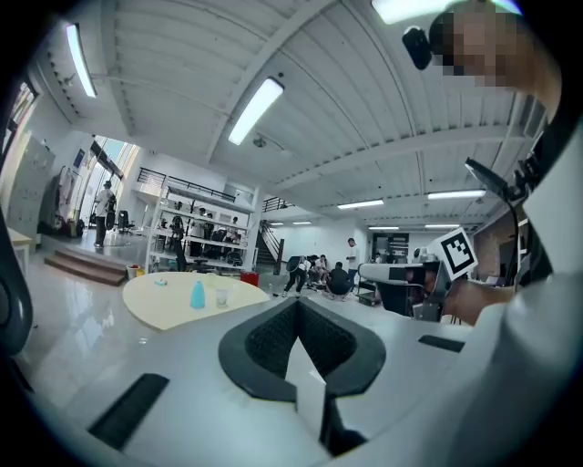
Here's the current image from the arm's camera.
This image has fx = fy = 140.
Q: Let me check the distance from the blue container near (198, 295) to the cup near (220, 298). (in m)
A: roughly 0.14 m
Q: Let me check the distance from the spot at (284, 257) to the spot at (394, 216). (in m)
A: roughly 4.73 m
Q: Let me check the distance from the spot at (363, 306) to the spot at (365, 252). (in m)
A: roughly 2.83 m
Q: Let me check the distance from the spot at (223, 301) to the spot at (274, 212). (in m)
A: roughly 5.47 m
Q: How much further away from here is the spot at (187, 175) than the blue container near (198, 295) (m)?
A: roughly 4.96 m
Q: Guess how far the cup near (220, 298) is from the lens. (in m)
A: roughly 0.70 m
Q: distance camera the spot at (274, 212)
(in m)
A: roughly 6.02 m
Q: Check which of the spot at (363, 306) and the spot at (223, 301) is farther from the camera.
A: the spot at (363, 306)
